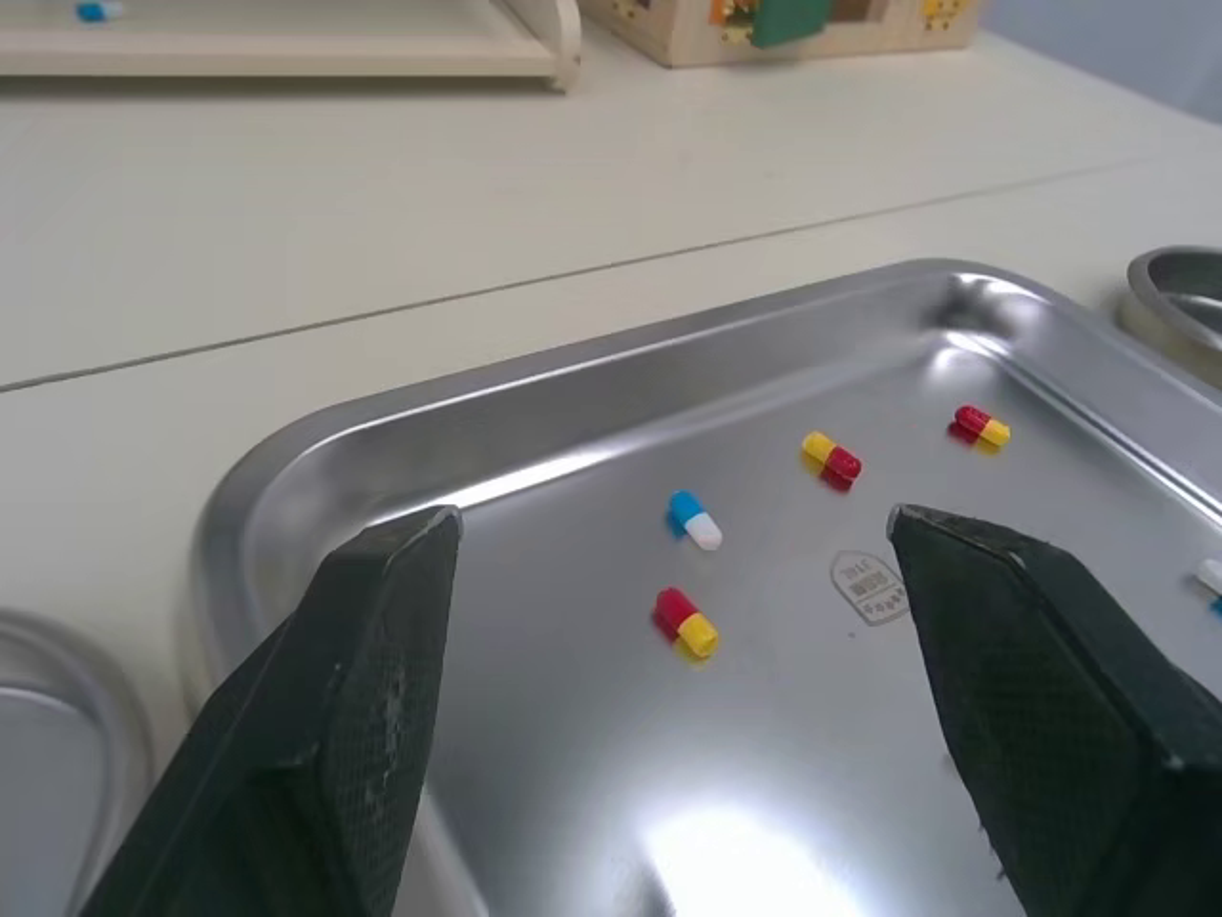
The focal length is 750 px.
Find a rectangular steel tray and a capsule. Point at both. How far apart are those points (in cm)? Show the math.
Rectangular steel tray: pixel (613, 778), depth: about 16.3 cm
Capsule: pixel (986, 428), depth: about 26.0 cm
Gap in the image plane: about 15.2 cm
Depth gap = 26.0 - 16.3 = 9.7 cm
Straight-line distance = sqrt(gap in the image plane^2 + depth gap^2) = sqrt(15.2^2 + 9.7^2) = 18.0 cm
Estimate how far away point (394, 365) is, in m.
0.247
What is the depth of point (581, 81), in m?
0.462
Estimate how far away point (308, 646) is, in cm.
6.4
